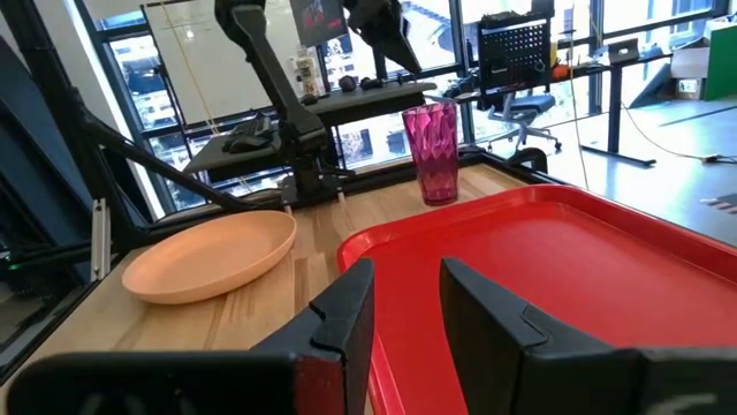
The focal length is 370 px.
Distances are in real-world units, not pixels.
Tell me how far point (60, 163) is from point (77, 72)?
35.98 inches

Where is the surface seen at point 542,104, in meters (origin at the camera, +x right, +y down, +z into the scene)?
(1.456, -0.912, 3.212)

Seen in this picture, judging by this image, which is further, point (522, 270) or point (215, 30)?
point (215, 30)

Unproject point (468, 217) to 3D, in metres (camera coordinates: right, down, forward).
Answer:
(0.140, 0.011, 0.559)

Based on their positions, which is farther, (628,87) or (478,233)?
(628,87)

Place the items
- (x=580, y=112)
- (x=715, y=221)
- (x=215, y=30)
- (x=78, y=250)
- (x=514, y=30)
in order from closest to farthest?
1. (x=78, y=250)
2. (x=715, y=221)
3. (x=514, y=30)
4. (x=215, y=30)
5. (x=580, y=112)

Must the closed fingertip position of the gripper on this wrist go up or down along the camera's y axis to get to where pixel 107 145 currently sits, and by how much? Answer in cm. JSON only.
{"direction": "up", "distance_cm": 13.1}

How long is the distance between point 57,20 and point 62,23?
0.110ft

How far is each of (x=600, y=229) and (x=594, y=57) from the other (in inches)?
103.01

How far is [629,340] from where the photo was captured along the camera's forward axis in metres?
0.30

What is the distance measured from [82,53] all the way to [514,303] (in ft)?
11.46

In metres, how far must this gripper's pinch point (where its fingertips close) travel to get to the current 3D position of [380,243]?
0.43

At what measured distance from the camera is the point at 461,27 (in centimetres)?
339.3

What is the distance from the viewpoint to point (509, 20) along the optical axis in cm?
224.8

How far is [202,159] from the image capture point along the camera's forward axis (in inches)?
46.64

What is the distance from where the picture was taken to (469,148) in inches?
33.93

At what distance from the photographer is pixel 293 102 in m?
0.70

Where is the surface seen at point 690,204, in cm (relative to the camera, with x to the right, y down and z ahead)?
(184.9, -3.1, 216.4)

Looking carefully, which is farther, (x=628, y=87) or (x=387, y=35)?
(x=628, y=87)

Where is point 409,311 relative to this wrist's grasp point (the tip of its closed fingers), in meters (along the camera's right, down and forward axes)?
(0.026, 0.087, 0.279)

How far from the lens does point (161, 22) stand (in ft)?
9.09

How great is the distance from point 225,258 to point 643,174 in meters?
3.01

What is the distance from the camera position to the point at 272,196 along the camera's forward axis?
0.83 meters

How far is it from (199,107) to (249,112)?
0.39 meters

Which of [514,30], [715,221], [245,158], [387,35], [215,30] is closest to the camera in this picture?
[387,35]

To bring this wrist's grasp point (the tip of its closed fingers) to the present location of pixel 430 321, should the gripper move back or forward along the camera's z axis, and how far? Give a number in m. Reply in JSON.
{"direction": "forward", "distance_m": 0.260}

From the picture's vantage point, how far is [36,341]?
1.545ft
